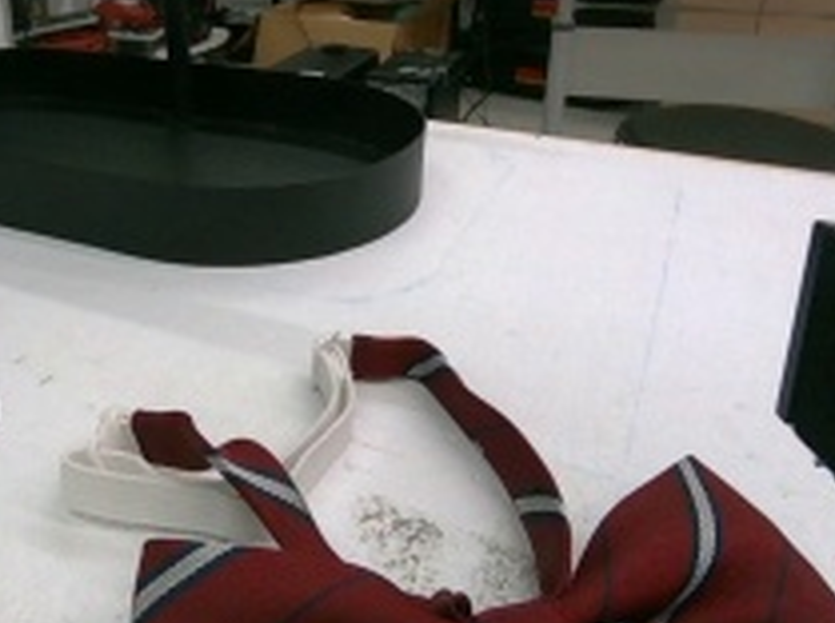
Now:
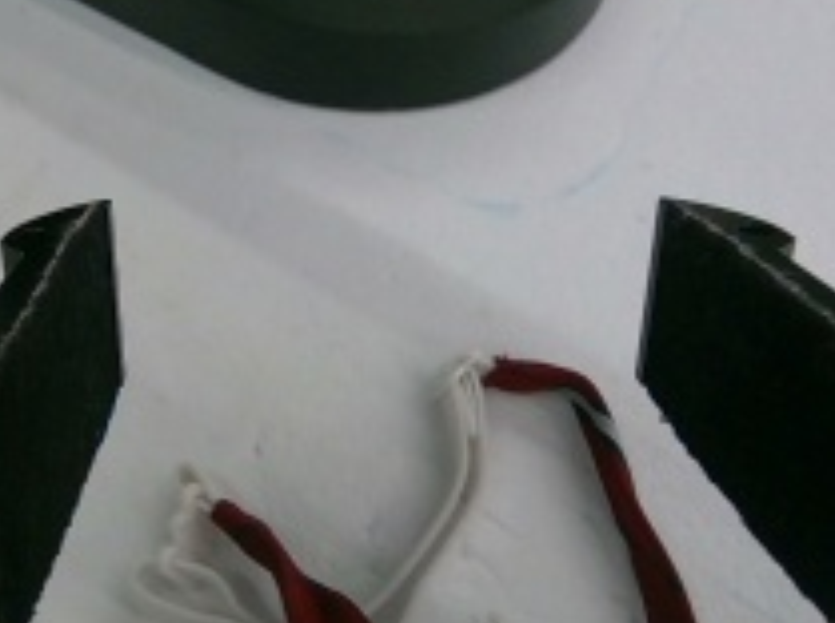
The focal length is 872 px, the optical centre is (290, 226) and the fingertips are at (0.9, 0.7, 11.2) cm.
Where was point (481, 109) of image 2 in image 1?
[337, 260]
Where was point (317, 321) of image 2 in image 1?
[218, 359]
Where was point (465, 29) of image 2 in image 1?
[321, 182]
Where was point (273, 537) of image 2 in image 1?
[182, 420]
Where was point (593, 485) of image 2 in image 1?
[444, 420]
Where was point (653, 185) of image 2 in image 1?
[467, 283]
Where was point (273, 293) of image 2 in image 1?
[182, 349]
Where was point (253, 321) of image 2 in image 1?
[166, 362]
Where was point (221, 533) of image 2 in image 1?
[138, 433]
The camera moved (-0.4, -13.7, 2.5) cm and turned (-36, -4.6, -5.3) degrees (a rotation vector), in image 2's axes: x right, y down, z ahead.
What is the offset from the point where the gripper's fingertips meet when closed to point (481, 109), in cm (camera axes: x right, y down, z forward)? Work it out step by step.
Match in image 1: (337, 260)
Lens distortion: small
Corrected for the turn = (337, 260) rotated by (36, 4.6, 5.3) degrees = (453, -349)
Parallax in y = -349 − 109 = -458 px
Pixels from centre = -349 − 226 = -575 px
Depth = (focal length × move down − pixels from centre × move ahead) ÷ parallax = (872 × (-13.7) − (-575) × 2.5) ÷ (-458) = (-11946.4 − (-1437.5)) ÷ (-458) = -10508.9 ÷ (-458) = 22.9 cm
Right of the camera = (x − centre x) × depth ÷ focal length = (481 − 290) × 22.9 ÷ 872 = 5.0 cm
Down from the camera = (y − centre y) × depth ÷ focal length = (109 − 226) × 22.9 ÷ 872 = -3.1 cm
Offset = (right, down, depth) − fingertips = (5.0, -3.1, 22.9) − (0.9, 0.7, 11.2) = (4.1, -3.8, 11.7) cm
If I closed now, would that point be between the fingertips? no
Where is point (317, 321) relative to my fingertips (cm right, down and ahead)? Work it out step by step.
Match in image 1: (218, 359)
Lens distortion: small
Corrected for the turn = (218, 359) rotated by (36, 4.6, 5.3) degrees = (301, -228)
Parallax in y = -228 − 321 = -549 px
Pixels from centre = -228 − 226 = -454 px
Depth = (focal length × move down − pixels from centre × move ahead) ÷ parallax = (872 × (-13.7) − (-454) × 2.5) ÷ (-549) = (-11946.4 − (-1135)) ÷ (-549) = -10811.4 ÷ (-549) = 19.7 cm
Right of the camera = (x − centre x) × depth ÷ focal length = (317 − 290) × 19.7 ÷ 872 = 0.6 cm
Down from the camera = (y − centre y) × depth ÷ focal length = (321 − 226) × 19.7 ÷ 872 = 2.1 cm
Offset = (right, down, depth) − fingertips = (0.6, 2.1, 19.7) − (0.9, 0.7, 11.2) = (-0.3, 1.4, 8.5) cm
If I closed now, would that point be between the fingertips? no
